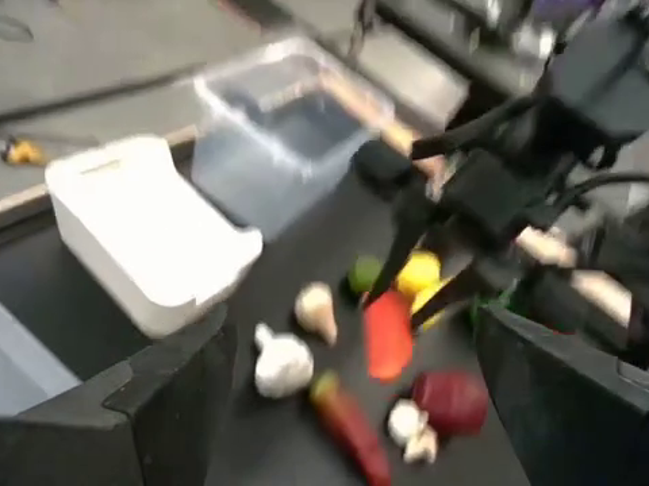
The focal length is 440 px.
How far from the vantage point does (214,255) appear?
1.637 ft

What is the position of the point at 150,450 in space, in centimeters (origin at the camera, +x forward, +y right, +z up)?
(6.4, -2.6, -3.1)

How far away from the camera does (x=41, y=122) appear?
1.731 m

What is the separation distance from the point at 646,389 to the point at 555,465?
0.023 meters

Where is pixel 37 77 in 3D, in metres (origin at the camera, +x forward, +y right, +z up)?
(1.894, -1.262, 0.727)

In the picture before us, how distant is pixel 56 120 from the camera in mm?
1769

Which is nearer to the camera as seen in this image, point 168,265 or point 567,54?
point 567,54

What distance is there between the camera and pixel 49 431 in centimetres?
4.3

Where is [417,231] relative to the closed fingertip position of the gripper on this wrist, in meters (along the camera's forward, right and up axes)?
(0.197, 0.056, 0.028)

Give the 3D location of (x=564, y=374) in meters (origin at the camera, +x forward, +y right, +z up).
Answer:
(0.074, 0.041, -0.022)

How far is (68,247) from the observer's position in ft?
1.539

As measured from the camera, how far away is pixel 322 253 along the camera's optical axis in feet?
2.022

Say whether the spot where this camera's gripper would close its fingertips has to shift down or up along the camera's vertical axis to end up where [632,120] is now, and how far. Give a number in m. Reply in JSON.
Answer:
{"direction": "up", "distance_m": 0.083}

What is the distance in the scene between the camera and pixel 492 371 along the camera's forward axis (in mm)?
98

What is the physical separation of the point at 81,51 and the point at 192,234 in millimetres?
2136

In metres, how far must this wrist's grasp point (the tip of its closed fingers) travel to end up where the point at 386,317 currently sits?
0.219

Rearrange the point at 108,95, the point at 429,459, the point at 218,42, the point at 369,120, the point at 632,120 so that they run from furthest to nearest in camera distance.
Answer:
the point at 218,42 → the point at 108,95 → the point at 369,120 → the point at 429,459 → the point at 632,120

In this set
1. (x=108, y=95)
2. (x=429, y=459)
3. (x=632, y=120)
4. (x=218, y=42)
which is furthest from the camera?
(x=218, y=42)

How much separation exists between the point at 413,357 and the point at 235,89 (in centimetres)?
41.5

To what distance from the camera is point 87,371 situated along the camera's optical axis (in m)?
0.399

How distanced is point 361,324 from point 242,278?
0.167 metres

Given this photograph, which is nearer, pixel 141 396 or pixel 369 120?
pixel 141 396

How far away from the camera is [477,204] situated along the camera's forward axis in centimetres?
28.6

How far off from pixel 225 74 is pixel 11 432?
54.5 cm

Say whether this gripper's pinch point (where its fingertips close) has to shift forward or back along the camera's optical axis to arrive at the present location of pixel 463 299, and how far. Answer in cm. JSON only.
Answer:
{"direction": "forward", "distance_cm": 19.1}

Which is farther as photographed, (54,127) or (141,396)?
(54,127)

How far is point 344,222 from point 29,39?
2176 mm
